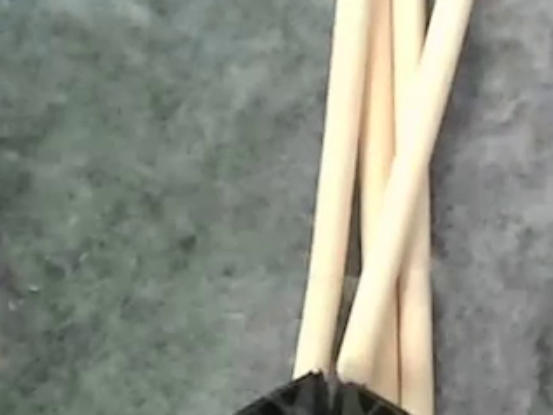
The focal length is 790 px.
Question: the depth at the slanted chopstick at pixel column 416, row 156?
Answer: 0.137m

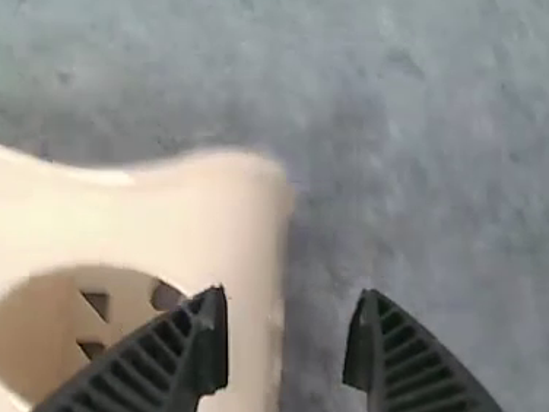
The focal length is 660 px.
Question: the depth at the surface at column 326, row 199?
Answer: 0.219m

